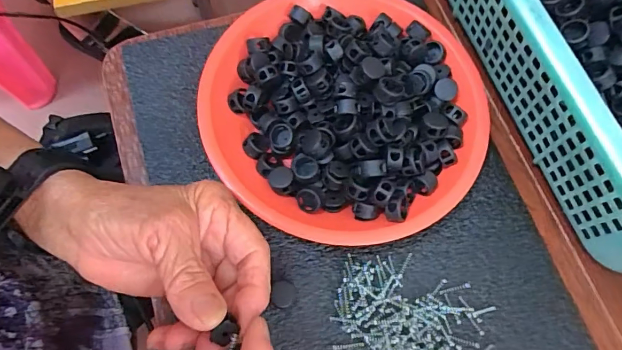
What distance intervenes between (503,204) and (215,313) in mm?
217

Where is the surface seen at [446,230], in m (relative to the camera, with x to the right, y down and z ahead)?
(0.094, 0.038, 0.296)

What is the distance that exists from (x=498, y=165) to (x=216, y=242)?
0.212 metres

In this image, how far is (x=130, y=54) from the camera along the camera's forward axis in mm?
322

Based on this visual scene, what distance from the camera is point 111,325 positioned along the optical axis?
1.167 ft

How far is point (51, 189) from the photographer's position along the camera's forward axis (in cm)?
23.1

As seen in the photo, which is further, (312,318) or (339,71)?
(339,71)

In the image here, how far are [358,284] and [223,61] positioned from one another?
179mm

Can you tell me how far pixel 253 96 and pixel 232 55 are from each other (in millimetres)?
42

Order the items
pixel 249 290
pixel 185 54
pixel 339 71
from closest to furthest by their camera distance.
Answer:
pixel 249 290
pixel 339 71
pixel 185 54

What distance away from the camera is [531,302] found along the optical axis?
284 mm

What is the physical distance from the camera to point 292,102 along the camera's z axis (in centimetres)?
29.3

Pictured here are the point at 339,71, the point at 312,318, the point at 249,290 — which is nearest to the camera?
the point at 249,290

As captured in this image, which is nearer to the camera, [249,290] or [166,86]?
[249,290]

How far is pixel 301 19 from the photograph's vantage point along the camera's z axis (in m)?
0.315

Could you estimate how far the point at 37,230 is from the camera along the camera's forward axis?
0.761ft

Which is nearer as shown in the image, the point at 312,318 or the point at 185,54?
the point at 312,318

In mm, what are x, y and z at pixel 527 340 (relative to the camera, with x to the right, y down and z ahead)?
(138, 105, 275)

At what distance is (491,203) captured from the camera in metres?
0.306

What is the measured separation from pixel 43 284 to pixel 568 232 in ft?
1.264

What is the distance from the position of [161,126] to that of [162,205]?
0.348 feet

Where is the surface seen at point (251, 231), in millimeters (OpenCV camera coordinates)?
(-33, 31, 231)

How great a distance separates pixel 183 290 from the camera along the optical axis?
20.6 centimetres
